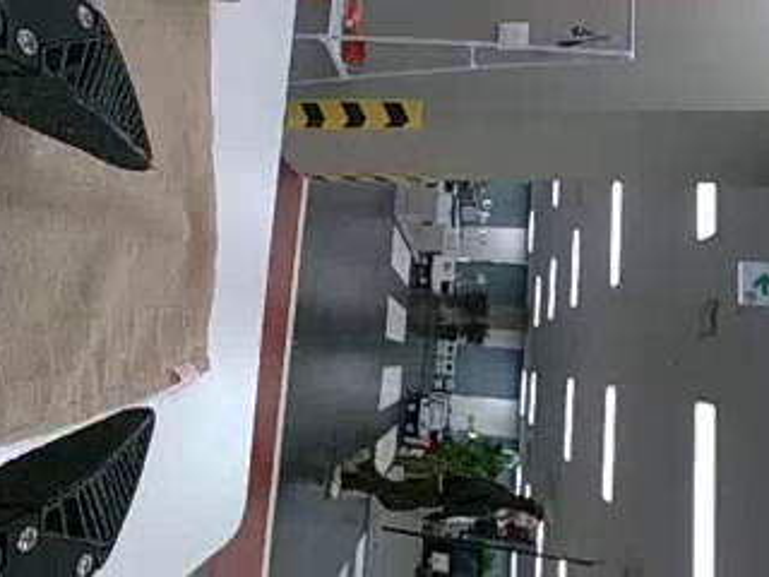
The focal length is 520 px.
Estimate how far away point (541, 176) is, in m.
2.756
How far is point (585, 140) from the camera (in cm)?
231.1
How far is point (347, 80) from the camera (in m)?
2.275
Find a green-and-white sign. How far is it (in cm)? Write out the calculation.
Position in the image: (765, 277)
Endpoints: (765, 263), (765, 306)
Apparent span = 306 − 263 = 43 px
Physical span ≈ 22.5 cm
Distance from the camera = focal length × physical span / apparent span = 520 × 22.5 / 43 = 272.1 cm
